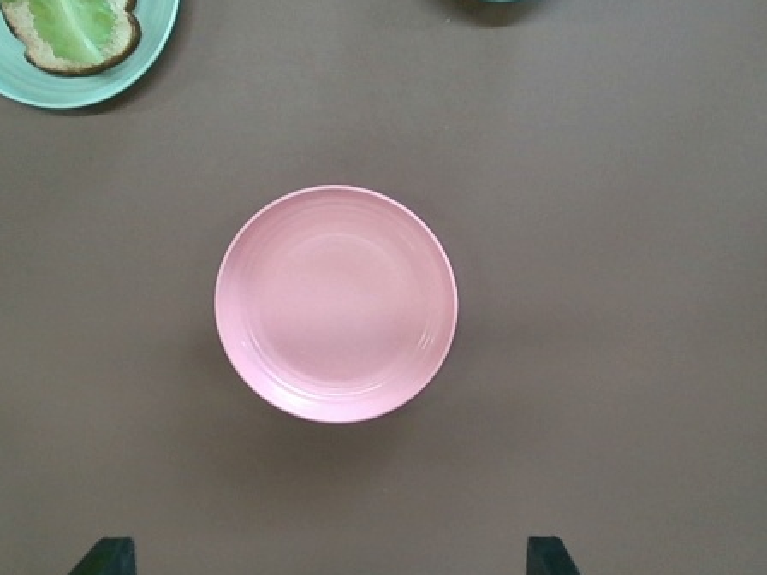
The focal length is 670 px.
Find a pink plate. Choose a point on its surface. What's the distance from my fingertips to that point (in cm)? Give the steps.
Where the fingertips would meet: at (333, 552), depth ≈ 16.4 cm
Pink plate: at (336, 303), depth ≈ 56.2 cm
Ahead = object depth − fingertip depth = 56.2 − 16.4 = 39.8 cm
Right of the fingertips ≈ -2.2 cm
Down from the fingertips ≈ -6.0 cm
Distance = √(ahead² + right² + down²) = √(39.8² + (-2.2)² + (-6.0)²) = 40.3 cm
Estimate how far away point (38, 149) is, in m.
0.543
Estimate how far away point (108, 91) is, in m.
0.517
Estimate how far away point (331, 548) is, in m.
0.606
